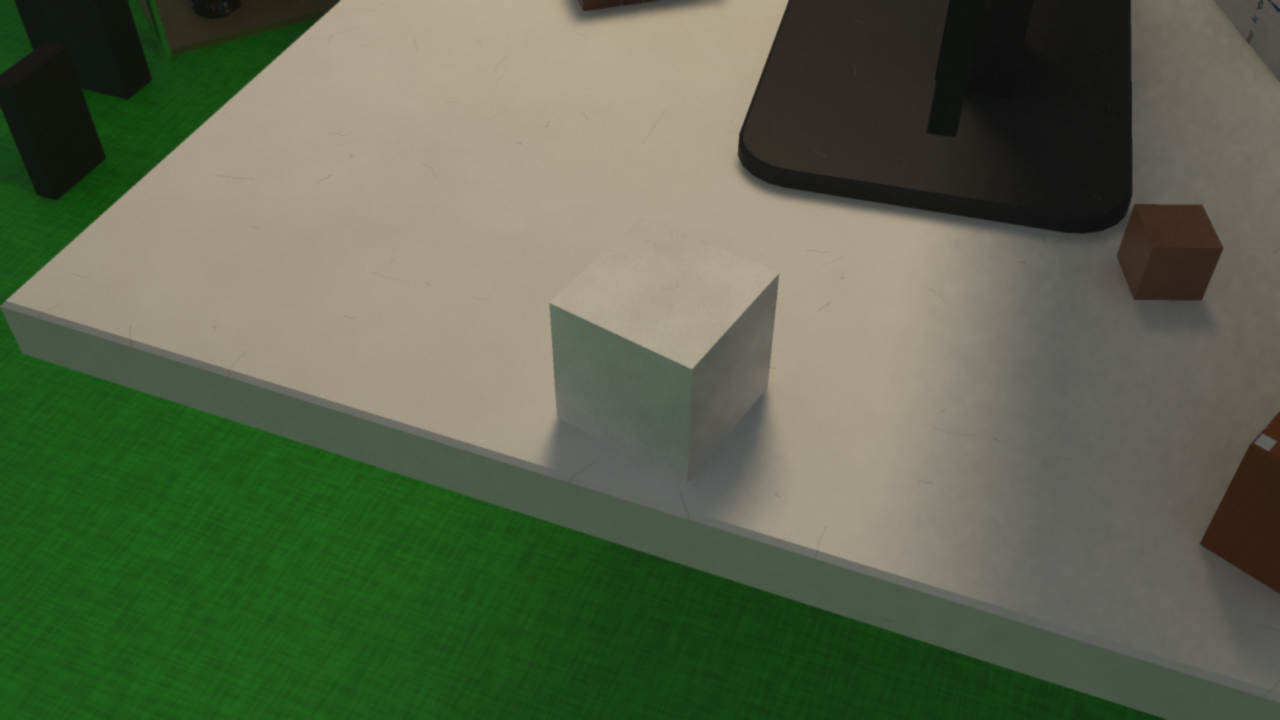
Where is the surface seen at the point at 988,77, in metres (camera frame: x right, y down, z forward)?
(0.159, -0.129, 0.584)

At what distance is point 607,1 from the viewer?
0.663 meters

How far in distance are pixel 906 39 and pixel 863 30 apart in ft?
0.071

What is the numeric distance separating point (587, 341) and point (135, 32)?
2026mm

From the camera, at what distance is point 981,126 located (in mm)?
572

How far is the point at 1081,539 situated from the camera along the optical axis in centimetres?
42.1

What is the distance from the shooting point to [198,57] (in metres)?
2.308

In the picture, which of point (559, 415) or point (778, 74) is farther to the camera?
point (778, 74)

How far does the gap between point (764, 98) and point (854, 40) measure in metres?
0.070

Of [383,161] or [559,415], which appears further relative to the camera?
[383,161]

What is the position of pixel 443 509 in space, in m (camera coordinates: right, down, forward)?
(-0.242, 0.184, 1.570)

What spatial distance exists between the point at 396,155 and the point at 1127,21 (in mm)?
367

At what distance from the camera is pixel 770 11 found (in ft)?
2.178

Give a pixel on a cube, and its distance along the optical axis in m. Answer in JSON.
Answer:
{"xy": [1169, 252], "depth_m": 0.488}

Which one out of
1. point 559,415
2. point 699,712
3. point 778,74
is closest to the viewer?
point 559,415

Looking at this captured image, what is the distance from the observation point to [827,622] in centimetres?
145.4

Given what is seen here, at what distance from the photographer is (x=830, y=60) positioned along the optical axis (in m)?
0.612

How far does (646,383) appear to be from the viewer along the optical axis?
1.367 ft
